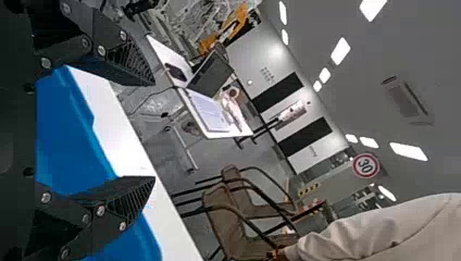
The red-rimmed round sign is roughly 0.46 metres across.
